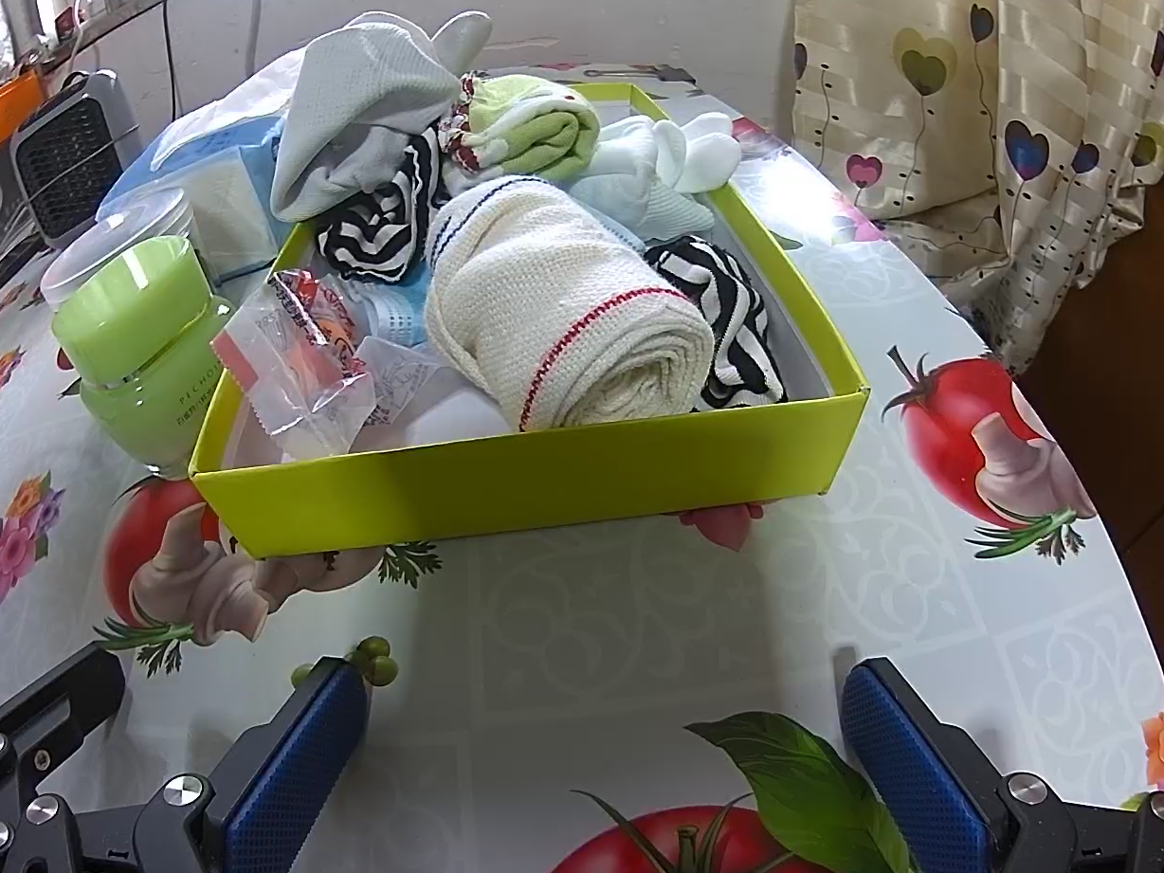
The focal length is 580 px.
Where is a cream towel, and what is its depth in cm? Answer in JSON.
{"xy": [542, 308], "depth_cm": 10.5}
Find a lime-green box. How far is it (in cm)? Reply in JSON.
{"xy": [573, 475], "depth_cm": 11.9}
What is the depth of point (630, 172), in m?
0.169
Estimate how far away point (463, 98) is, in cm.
17.5
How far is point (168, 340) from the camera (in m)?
0.120
